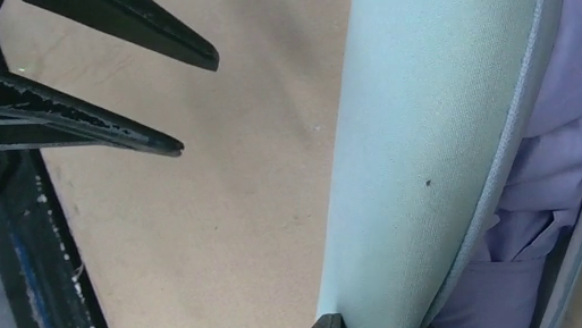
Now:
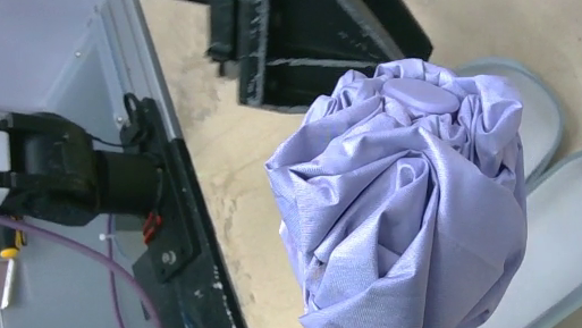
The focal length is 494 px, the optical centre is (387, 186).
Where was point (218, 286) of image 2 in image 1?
[42, 199]
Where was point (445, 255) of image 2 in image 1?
moved
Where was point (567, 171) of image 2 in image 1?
out of view
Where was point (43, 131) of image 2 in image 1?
out of view
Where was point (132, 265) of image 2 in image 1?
out of view
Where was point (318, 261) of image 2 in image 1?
moved
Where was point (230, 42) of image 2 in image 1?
moved
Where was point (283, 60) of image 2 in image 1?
out of view
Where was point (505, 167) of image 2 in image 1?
moved
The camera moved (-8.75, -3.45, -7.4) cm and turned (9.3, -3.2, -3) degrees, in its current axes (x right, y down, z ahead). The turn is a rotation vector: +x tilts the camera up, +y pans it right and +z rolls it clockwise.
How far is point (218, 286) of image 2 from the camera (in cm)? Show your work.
In image 1: (42, 199)
Lens distortion: small
With the camera's turn undone = (42, 199) rotated by (-9.3, 3.2, 3) degrees = (75, 261)
Parallax in x = 75 - 218 = -143 px
Pixels from centre = 75 - 387 = -312 px
Depth = (focal length * move right - pixels from centre * move ahead) / parallax = (494 * (-8.75) - (-312) * (-7.4)) / (-143) = (-4322.5 - 2308.8) / (-143) = -6631.3 / (-143) = 46.4 cm
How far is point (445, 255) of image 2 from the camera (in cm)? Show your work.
In image 1: it moved, so can't triangulate
Depth by eye ~ 9.3 cm
